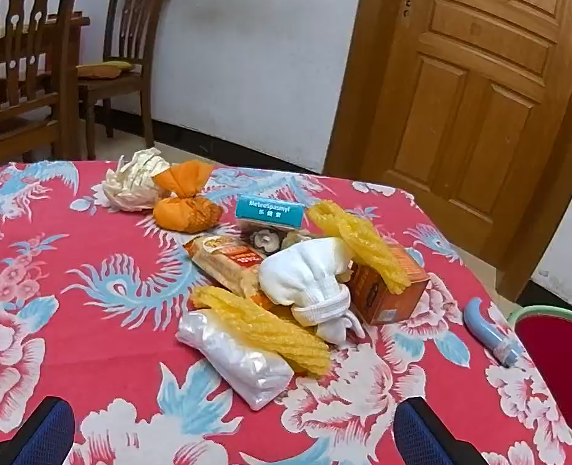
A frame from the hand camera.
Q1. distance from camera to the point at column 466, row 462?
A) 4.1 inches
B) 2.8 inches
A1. B

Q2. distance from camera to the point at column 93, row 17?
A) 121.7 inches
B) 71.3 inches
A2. B

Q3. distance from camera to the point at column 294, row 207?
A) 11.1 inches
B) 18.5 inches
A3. A

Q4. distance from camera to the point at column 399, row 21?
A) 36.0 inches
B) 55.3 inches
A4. B

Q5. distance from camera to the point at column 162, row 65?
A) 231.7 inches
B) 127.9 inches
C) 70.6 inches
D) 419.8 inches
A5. C

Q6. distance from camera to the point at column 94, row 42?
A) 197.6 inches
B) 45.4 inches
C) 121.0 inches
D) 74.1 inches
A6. D

